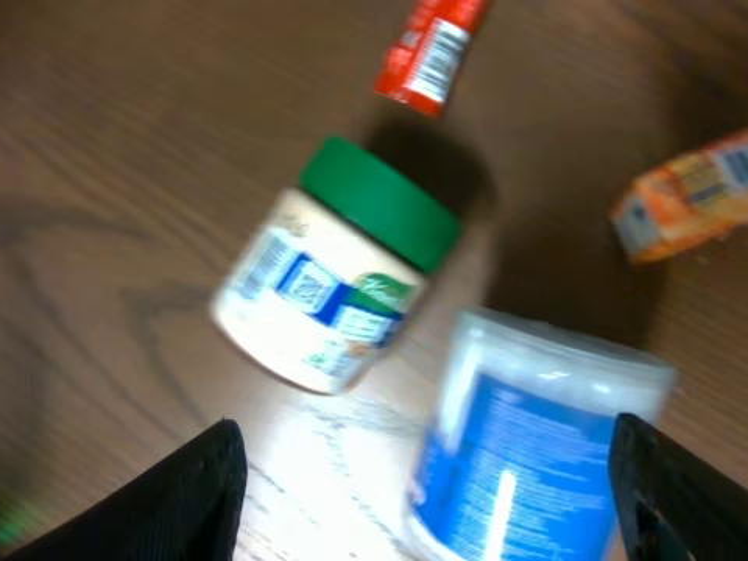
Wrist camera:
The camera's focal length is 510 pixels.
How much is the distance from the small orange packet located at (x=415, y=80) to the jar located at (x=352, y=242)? 97 millimeters
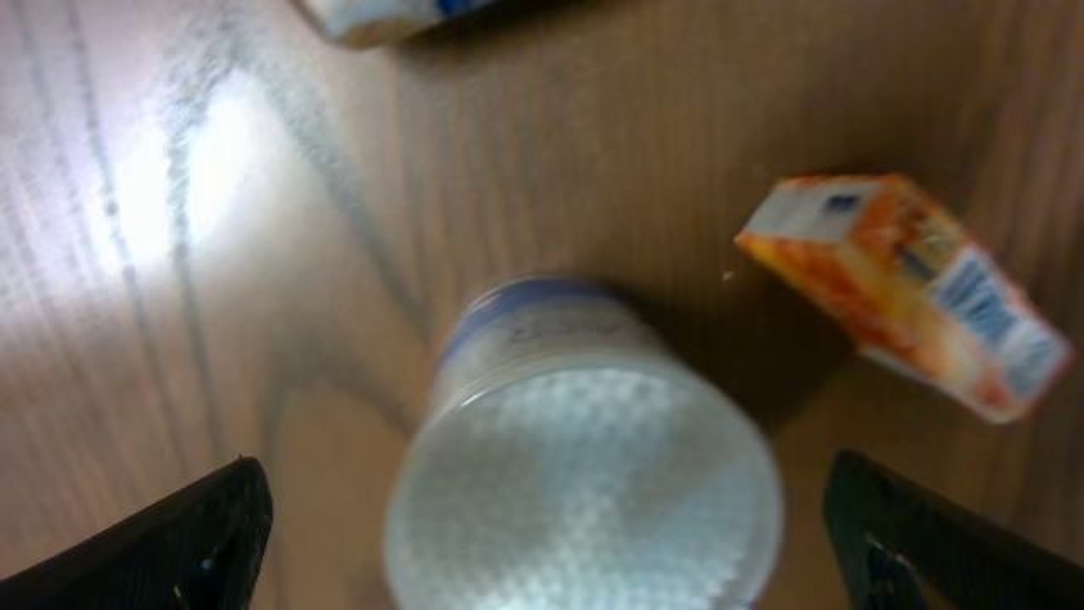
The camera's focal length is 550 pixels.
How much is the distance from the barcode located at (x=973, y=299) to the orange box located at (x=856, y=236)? 36 millimeters
